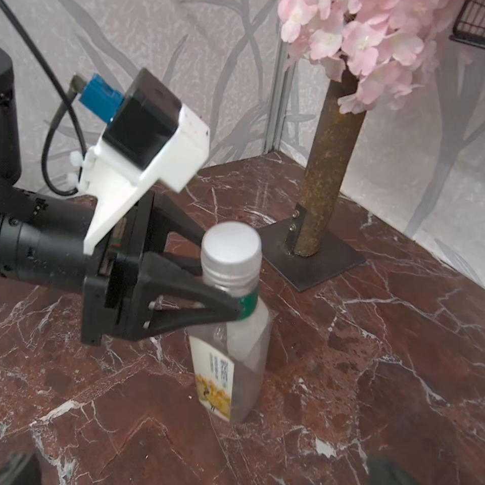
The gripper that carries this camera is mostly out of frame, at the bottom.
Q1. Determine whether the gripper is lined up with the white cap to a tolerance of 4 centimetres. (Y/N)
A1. Y

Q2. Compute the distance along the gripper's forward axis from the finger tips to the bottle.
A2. 15.5 centimetres

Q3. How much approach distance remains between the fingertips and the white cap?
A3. 14.9 centimetres

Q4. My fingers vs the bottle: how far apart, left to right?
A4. 2.1 centimetres right

